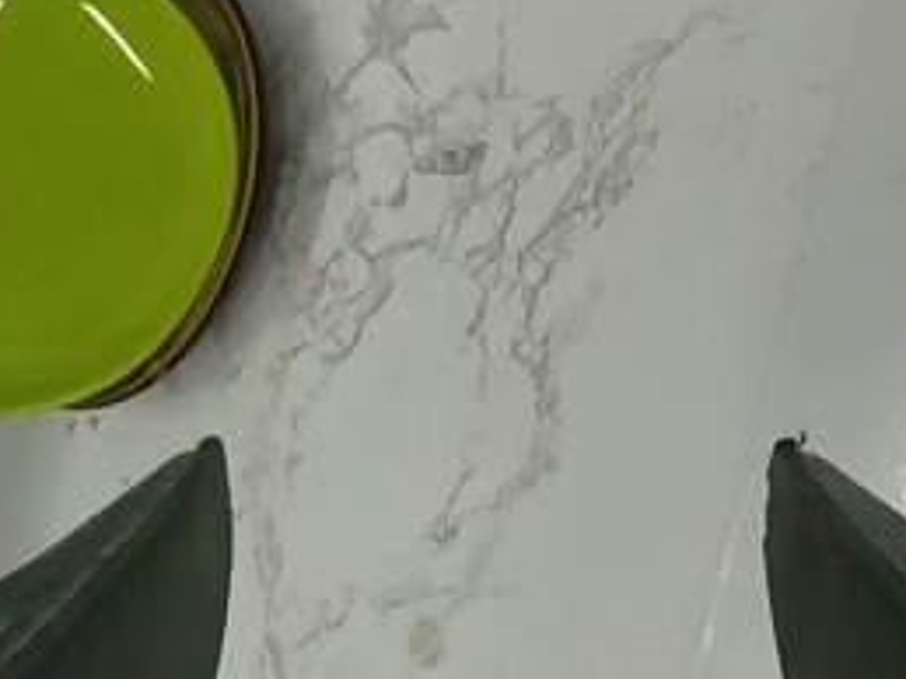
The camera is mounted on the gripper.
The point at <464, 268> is 0.0 cm above the tabletop.
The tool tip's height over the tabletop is 17.8 cm.
